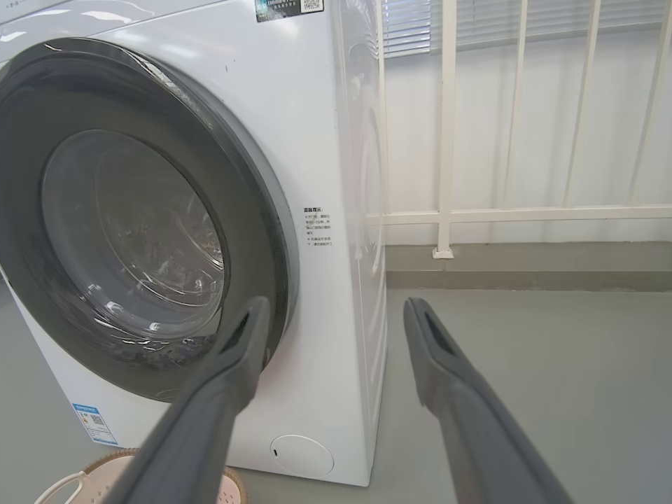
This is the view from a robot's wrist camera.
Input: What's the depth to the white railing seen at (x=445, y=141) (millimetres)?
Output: I'd estimate 1072 millimetres.
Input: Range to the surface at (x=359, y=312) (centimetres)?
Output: 45 centimetres or so.
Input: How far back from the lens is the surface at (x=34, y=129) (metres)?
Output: About 0.38 metres from the camera.
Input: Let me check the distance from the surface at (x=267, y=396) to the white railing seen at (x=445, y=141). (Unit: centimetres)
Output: My estimate is 91 centimetres.
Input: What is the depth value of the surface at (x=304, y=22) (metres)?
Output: It's 0.32 metres away.
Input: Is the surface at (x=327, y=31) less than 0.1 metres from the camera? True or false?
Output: false
